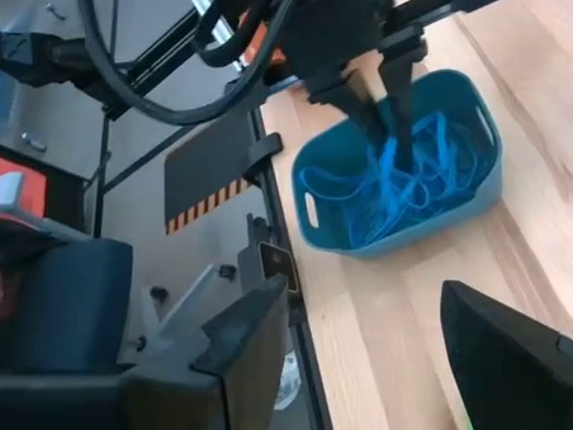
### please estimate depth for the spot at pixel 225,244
168cm.

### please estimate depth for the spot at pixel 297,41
22cm.

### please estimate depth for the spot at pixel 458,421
25cm.

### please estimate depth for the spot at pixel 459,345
9cm.

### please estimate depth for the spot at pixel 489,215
29cm.

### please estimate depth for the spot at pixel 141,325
161cm.

